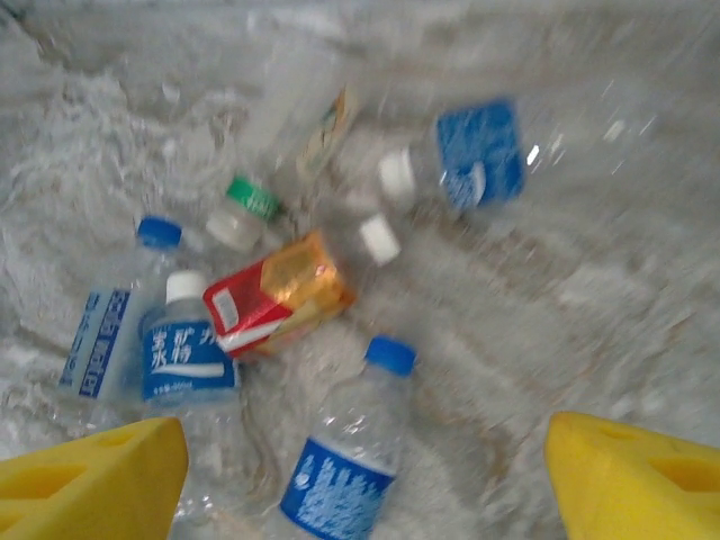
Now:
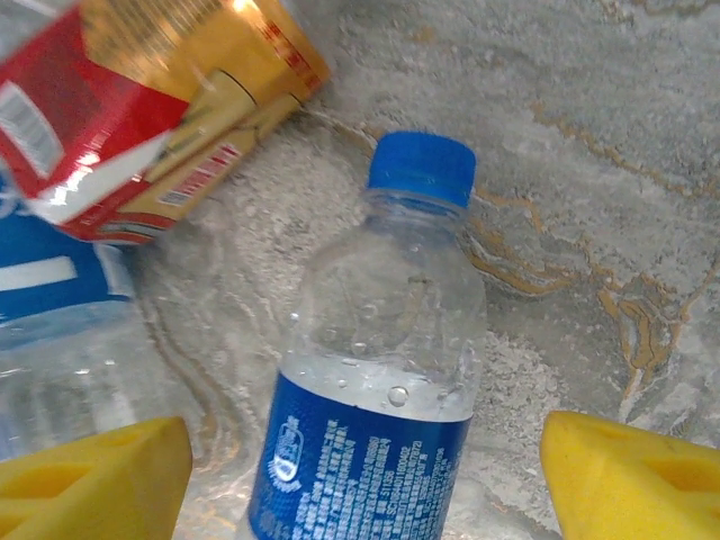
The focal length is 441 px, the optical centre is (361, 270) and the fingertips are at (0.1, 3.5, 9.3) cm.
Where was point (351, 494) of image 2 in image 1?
[329, 493]
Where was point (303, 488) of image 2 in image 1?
[309, 487]
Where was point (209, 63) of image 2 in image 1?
[305, 297]
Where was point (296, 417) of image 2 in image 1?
[313, 455]
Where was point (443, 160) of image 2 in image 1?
[399, 353]
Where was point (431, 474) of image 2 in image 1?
[367, 493]
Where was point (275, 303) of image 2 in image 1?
[311, 406]
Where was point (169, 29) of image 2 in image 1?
[294, 283]
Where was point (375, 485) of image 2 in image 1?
[340, 491]
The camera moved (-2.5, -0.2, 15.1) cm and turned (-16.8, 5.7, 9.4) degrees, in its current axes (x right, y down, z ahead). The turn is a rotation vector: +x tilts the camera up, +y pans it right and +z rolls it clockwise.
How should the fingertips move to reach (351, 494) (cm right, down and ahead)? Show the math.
Same point in image 1: (329, 493)
Lens distortion: small
With the camera's turn undone = (329, 493) rotated by (16.8, -5.7, -9.4) degrees = (313, 355)
Parallax in y = 355 - 494 = -139 px
Pixels from centre = 355 - 270 = 85 px
Depth = (focal length * move down - pixels from centre * move ahead) / parallax = (441 * (-0.2) - 85 * 15.1) / (-139) = (-88.2 - 1283.5) / (-139) = -1371.7 / (-139) = 9.9 cm
Right of the camera = (x - centre x) * depth / focal length = (351 - 361) * 9.9 / 441 = -0.2 cm
Down from the camera = (y - centre y) * depth / focal length = (494 - 270) * 9.9 / 441 = 5.0 cm
Offset = (right, down, depth) - fingertips = (-0.2, 5.0, 9.9) - (0.1, 3.5, 9.3) = (-0.3, 1.5, 0.6) cm
Is that point where the fingertips would close? maybe
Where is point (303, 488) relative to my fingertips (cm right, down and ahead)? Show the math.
Same point in image 1: (309, 487)
Lens distortion: small
With the camera's turn undone = (309, 487) rotated by (16.8, -5.7, -9.4) degrees = (294, 353)
Parallax in y = 353 - 488 = -135 px
Pixels from centre = 353 - 270 = 83 px
Depth = (focal length * move down - pixels from centre * move ahead) / parallax = (441 * (-0.2) - 83 * 15.1) / (-135) = (-88.2 - 1253.3) / (-135) = -1341.5 / (-135) = 9.9 cm
Right of the camera = (x - centre x) * depth / focal length = (303 - 361) * 9.9 / 441 = -1.3 cm
Down from the camera = (y - centre y) * depth / focal length = (488 - 270) * 9.9 / 441 = 4.9 cm
Offset = (right, down, depth) - fingertips = (-1.3, 4.9, 9.9) - (0.1, 3.5, 9.3) = (-1.4, 1.4, 0.6) cm
Is that point where the fingertips would close? maybe
